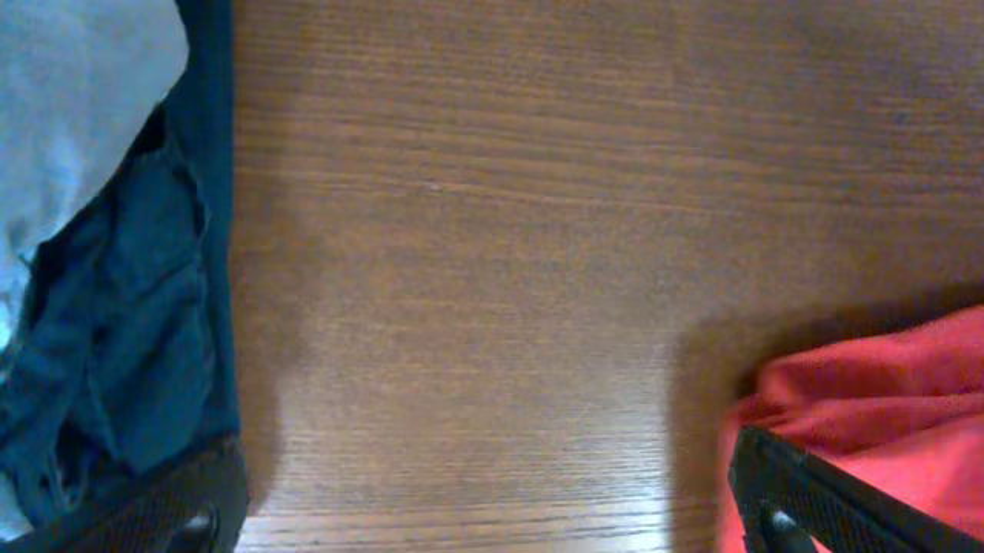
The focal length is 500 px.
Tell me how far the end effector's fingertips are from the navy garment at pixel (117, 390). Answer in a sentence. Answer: From the fingertips, the distance to the navy garment at pixel (117, 390) comes to 147 mm.
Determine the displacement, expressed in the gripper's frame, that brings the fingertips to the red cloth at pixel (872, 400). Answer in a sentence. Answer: The hand-frame displacement from the fingertips to the red cloth at pixel (872, 400) is 165 mm to the right, 69 mm down and 98 mm forward.
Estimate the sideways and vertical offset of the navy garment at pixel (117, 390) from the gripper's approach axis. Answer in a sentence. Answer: The alignment correction needed for the navy garment at pixel (117, 390) in the gripper frame is 127 mm to the left and 37 mm down.
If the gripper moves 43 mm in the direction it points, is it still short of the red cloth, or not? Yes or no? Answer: yes
